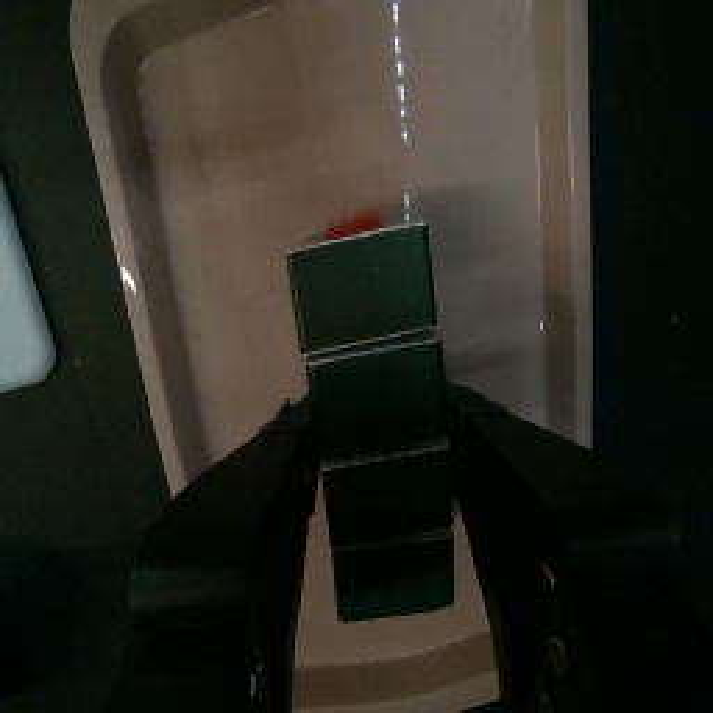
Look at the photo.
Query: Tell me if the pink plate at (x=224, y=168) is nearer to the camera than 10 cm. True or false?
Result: false
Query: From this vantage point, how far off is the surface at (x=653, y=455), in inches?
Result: 7.4 in
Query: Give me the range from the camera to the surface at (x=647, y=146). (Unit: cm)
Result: 16.1 cm
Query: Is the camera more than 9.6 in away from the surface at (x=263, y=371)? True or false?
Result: false
